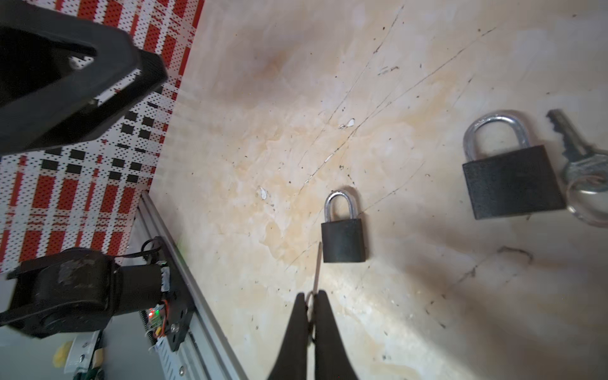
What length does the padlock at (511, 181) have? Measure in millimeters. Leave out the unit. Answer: 54
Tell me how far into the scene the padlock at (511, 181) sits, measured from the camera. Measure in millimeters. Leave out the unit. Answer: 101
